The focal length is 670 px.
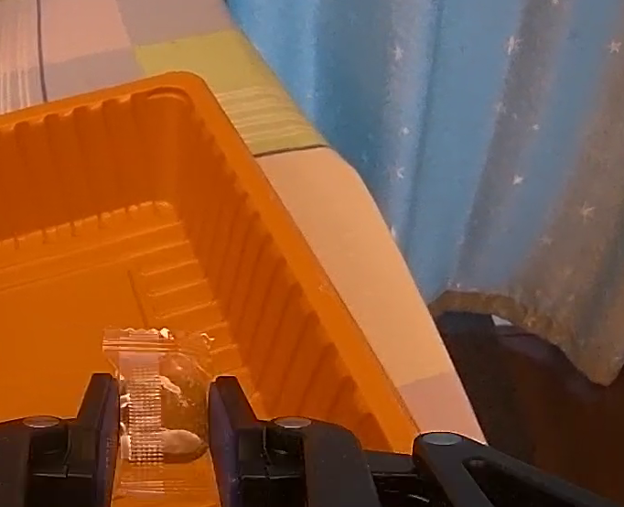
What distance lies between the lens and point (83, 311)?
320mm

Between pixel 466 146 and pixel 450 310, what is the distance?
1.224ft

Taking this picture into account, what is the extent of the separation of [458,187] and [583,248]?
0.253 m

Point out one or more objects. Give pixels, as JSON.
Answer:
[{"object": "clear-wrapped dark snack", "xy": [161, 393]}]

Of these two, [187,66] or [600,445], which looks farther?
[600,445]

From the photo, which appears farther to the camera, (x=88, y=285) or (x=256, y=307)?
(x=88, y=285)

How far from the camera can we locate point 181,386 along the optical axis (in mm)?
140

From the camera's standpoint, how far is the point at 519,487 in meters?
0.083

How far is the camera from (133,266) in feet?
1.124

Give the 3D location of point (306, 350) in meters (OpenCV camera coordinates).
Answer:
(-0.002, 0.035, 0.250)

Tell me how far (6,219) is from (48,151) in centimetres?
4.5

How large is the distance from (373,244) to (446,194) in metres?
0.700

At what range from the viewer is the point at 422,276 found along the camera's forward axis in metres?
1.167

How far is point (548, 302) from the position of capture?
119.2cm

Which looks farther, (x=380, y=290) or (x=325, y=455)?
(x=380, y=290)

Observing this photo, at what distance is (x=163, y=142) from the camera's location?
0.362 meters

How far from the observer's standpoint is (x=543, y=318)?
1215 millimetres

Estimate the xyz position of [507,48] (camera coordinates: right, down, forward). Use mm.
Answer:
(270, -265, 867)
